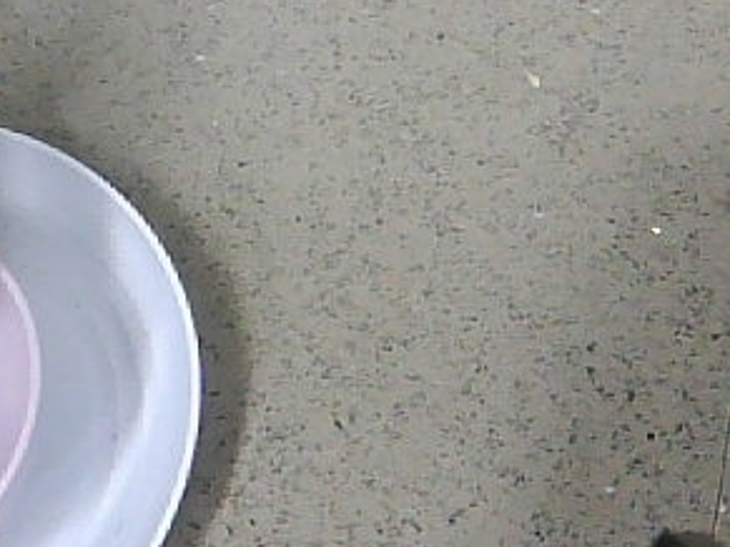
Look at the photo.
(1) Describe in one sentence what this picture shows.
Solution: A round, pale dish-like object with something pink inside it sits at the left edge of a speckled surface, with a small dark shape at the bottom right corner.
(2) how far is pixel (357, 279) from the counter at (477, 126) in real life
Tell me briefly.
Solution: The distance separating the counter at (477, 126) and pixel (357, 279) is roughly 3.2 inches.
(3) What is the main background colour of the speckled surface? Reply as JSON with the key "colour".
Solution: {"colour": "grey"}
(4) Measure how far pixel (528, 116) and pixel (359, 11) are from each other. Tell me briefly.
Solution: The direct distance between pixel (528, 116) and pixel (359, 11) works out to 3.3 inches.
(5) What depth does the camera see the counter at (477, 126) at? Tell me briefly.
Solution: The camera sees the counter at (477, 126) at a depth of 18.6 inches.
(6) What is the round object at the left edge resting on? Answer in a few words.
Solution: On a speckled surface
